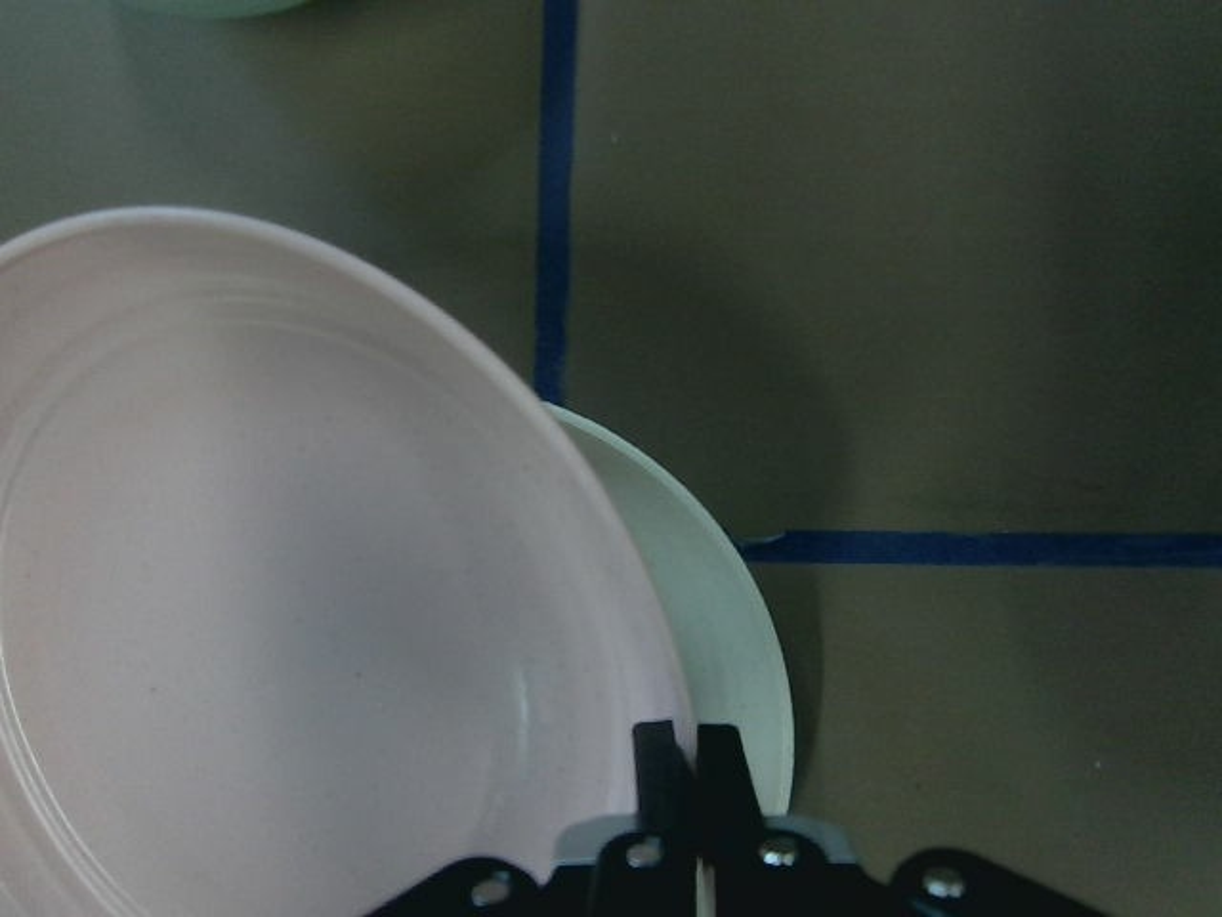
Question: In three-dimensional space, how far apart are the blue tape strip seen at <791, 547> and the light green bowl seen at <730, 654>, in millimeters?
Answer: 39 millimeters

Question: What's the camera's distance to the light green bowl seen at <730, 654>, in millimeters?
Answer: 245 millimeters

